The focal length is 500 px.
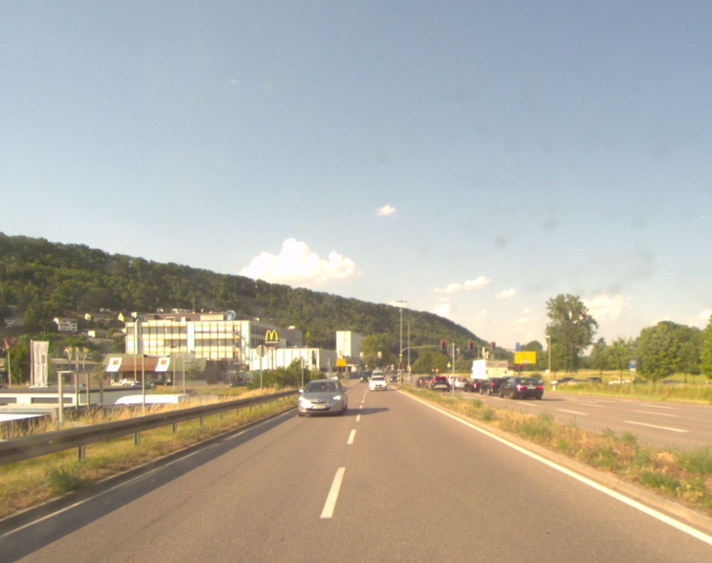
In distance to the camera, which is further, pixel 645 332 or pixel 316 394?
pixel 645 332

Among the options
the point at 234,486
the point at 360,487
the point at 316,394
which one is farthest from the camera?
the point at 316,394

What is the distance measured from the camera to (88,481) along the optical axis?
7470 mm

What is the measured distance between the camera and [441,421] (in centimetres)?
1602

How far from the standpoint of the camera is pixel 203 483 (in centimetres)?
777

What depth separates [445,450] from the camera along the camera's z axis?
9956 mm

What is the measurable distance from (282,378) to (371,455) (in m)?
34.5

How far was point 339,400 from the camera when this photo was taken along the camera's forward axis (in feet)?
62.9

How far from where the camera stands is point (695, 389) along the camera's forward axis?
35446 millimetres

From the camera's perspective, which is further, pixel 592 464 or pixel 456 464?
pixel 456 464

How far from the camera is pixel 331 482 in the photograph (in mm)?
7494

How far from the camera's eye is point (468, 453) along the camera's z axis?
9585 millimetres

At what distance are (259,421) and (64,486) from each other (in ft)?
36.3

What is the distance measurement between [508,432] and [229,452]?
643cm

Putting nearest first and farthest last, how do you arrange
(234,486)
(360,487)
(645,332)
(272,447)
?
(360,487) → (234,486) → (272,447) → (645,332)

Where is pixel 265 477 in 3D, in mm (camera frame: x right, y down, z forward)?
(-1552, 3318, 8135)

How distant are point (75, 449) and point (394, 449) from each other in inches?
229

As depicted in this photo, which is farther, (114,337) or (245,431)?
(114,337)

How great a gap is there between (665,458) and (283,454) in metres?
7.43

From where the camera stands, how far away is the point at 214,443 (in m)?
12.3

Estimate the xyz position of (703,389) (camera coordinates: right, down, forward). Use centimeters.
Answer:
(2604, 791, 3470)

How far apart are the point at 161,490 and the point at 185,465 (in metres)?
2.34

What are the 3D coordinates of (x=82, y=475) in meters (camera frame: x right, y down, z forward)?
(-4.30, 3.06, 7.72)
